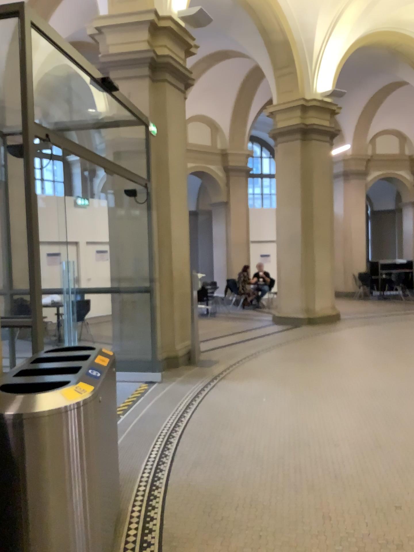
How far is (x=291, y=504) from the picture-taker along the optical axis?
9.38 ft

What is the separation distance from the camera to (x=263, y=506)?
112 inches

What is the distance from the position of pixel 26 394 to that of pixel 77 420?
0.24 meters

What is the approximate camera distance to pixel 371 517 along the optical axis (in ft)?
8.93

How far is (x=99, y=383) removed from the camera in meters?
2.44

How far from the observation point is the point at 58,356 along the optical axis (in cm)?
262

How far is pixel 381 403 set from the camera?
4617mm

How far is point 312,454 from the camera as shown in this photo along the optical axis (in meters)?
3.54

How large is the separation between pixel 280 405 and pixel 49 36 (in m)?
3.81

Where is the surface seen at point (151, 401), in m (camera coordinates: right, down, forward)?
(-0.60, 1.34, 4.92)

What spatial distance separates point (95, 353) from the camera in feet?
8.83

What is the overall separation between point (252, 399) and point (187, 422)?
2.93ft

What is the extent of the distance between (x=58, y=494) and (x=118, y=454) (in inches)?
72.1

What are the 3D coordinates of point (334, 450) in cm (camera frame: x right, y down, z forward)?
(98, 136, 360)

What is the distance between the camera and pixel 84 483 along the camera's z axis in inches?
77.6

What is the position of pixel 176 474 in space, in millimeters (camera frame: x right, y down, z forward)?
(-219, 1408, 3281)
